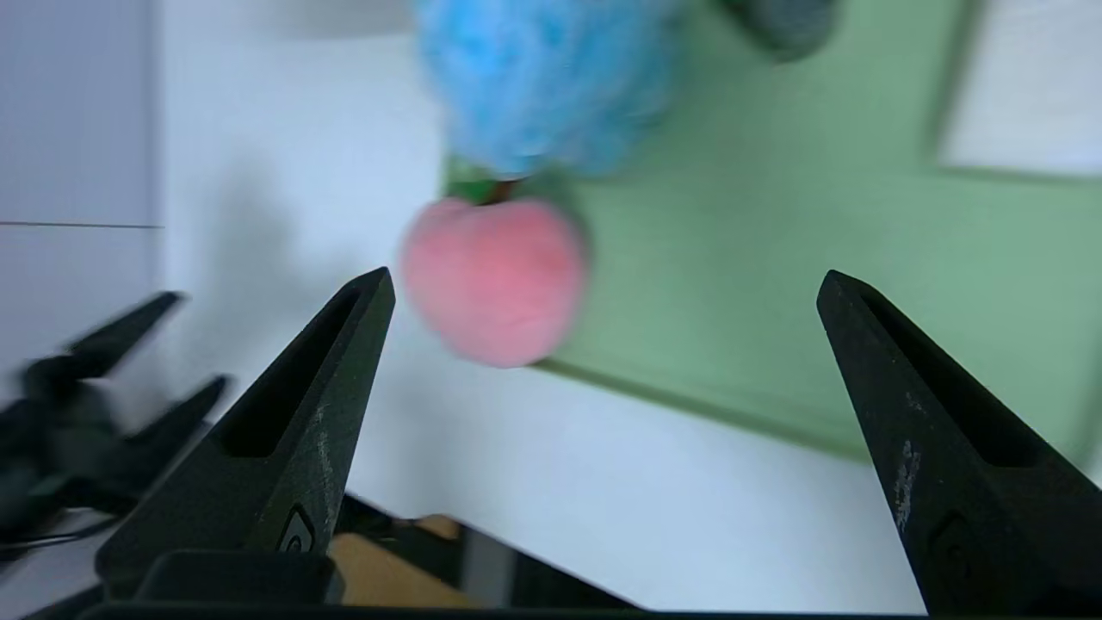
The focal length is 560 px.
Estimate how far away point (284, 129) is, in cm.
51.6
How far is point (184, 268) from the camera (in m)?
0.60
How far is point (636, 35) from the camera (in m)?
0.26
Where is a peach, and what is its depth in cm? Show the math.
Position in the image: (492, 279)
Edge pixels: (404, 281), (585, 285)
Size in pixels = √((585 - 404)² + (285 - 281)²) = 181 px
Real size ≈ 10.5 cm
Depth = focal length × real size / size in pixels = 560 × 10.5 / 181 = 32.5 cm
